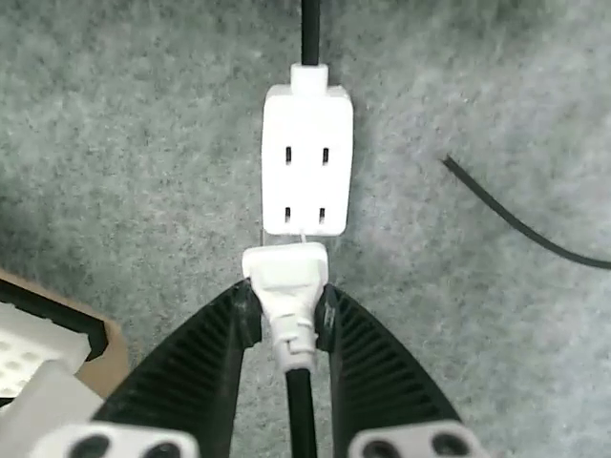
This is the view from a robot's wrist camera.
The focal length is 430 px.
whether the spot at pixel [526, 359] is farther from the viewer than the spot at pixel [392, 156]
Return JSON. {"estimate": true}
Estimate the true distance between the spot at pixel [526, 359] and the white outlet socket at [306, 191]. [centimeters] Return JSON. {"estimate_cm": 14.2}
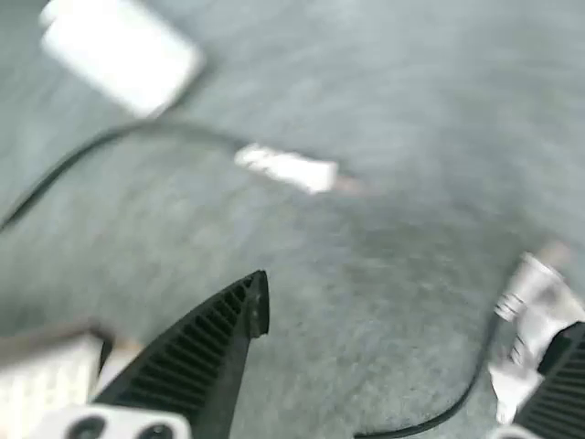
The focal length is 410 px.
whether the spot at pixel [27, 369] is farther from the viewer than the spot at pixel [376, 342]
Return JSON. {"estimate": false}
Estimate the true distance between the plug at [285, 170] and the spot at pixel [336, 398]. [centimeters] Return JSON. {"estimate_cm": 13.4}
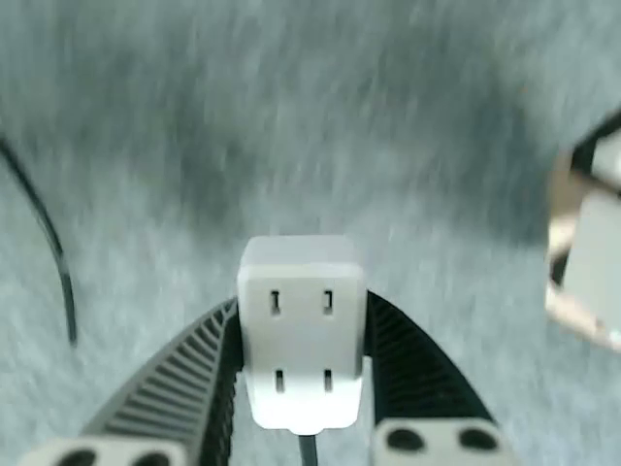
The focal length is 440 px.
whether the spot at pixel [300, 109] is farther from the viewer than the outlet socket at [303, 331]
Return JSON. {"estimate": true}
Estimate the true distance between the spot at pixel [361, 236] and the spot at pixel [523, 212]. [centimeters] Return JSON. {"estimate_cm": 7.2}
